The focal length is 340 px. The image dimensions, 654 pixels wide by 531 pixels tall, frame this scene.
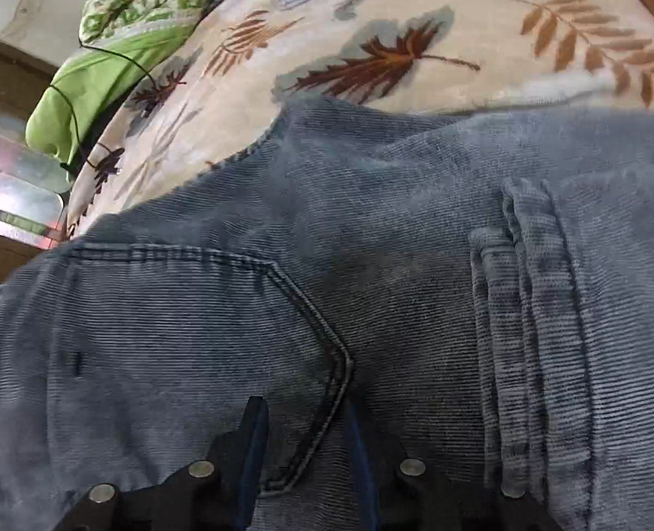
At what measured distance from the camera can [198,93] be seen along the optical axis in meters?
0.32

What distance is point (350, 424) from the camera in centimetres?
9.6

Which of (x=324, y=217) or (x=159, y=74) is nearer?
(x=324, y=217)

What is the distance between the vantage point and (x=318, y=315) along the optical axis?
0.13 metres

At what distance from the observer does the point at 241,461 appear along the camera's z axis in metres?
0.07

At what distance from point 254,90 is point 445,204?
0.22 m

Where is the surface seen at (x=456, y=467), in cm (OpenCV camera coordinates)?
(4.1, 6.0, 8.3)

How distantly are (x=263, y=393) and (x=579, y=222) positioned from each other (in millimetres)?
131

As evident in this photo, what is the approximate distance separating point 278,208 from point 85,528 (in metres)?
0.14

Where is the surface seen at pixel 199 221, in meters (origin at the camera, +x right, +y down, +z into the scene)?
(-0.061, -0.023, 0.154)

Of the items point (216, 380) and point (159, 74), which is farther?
point (159, 74)

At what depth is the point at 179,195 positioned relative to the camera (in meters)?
0.16

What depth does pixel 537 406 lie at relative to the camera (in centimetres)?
7.2

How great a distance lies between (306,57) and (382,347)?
0.797 ft

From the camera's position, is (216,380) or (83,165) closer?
(216,380)

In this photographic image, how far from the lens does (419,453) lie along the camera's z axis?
0.09 m

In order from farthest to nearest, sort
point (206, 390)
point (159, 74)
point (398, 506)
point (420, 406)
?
point (159, 74)
point (206, 390)
point (420, 406)
point (398, 506)

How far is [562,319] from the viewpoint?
76 millimetres

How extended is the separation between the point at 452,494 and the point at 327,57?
27.0cm

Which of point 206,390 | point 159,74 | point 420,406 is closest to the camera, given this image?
point 420,406

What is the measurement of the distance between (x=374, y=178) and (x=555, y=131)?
0.08 meters

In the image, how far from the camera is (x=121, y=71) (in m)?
0.39

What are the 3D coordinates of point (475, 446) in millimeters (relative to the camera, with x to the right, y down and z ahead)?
(46, 52, 83)
